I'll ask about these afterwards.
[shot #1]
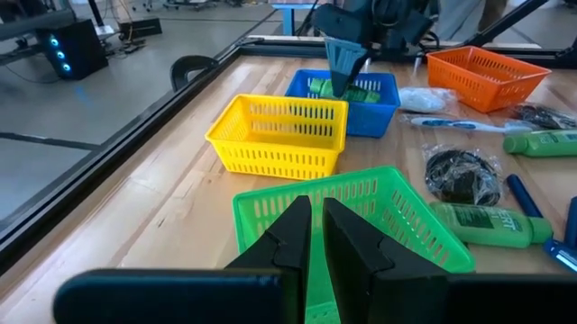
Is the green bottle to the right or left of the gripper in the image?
right
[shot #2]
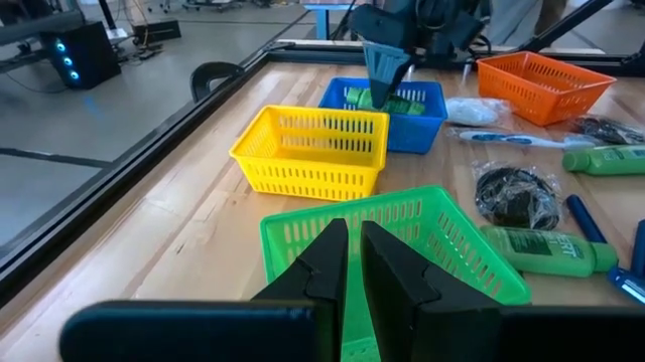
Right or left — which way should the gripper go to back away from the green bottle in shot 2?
left
